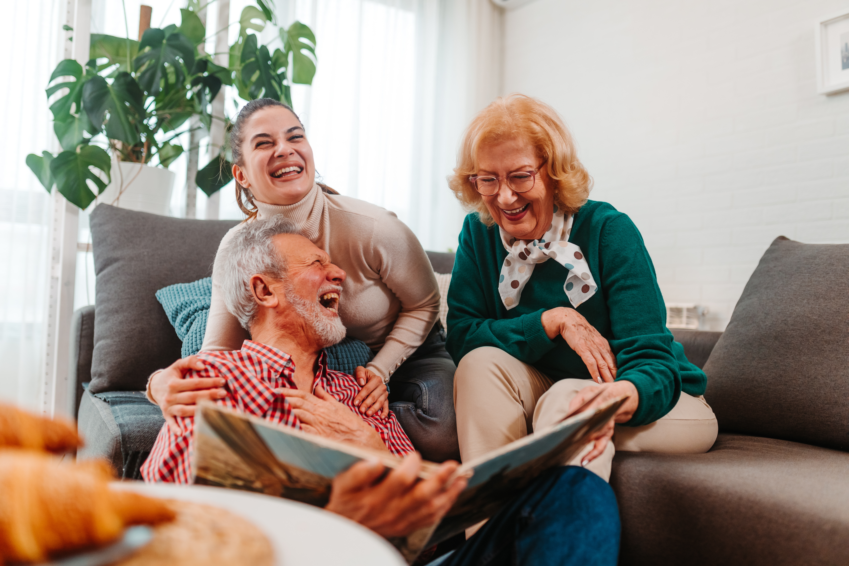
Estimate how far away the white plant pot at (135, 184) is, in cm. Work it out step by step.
Edge pixels: (98, 196), (168, 210)
Real size ~ 28.7 cm
Apparent size = sqrt((168 - 98)**2 + (210 - 196)**2) = 71 px
Focal length ~ 580 px
Distance = focal length * real size / apparent size = 580 * 28.7 / 71 = 234.5 cm
